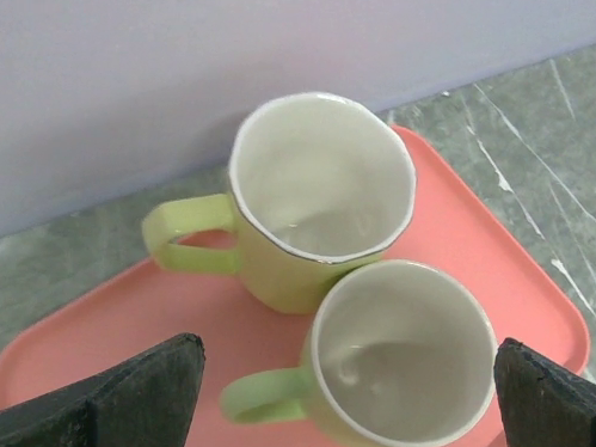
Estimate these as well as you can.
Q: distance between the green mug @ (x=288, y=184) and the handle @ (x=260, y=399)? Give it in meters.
Roughly 0.118m
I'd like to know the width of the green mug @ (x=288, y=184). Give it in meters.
Roughly 0.069m
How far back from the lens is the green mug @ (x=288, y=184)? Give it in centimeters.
Roughly 27.1cm
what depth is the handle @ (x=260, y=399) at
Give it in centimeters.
Roughly 20.6cm
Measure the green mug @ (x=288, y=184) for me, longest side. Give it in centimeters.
Roughly 11.1cm
